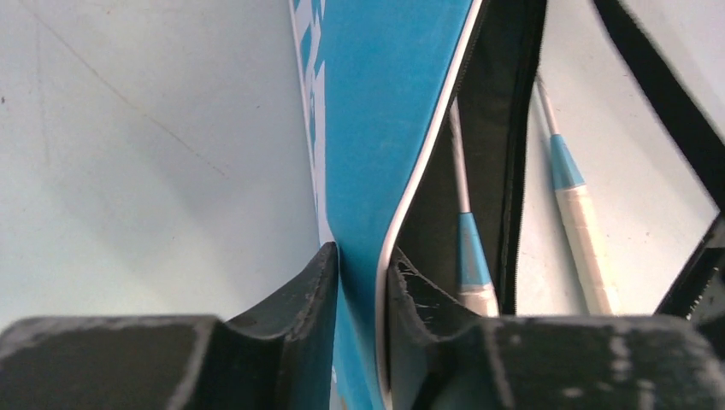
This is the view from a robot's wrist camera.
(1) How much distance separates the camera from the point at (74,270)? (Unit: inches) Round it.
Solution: 9 inches
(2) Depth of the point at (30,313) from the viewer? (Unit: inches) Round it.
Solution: 8 inches
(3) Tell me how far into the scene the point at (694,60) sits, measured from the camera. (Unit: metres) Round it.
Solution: 0.41 metres
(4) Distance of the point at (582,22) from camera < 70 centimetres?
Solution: yes
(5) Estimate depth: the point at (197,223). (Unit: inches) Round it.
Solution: 9 inches
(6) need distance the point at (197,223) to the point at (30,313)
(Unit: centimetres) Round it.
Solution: 10 centimetres
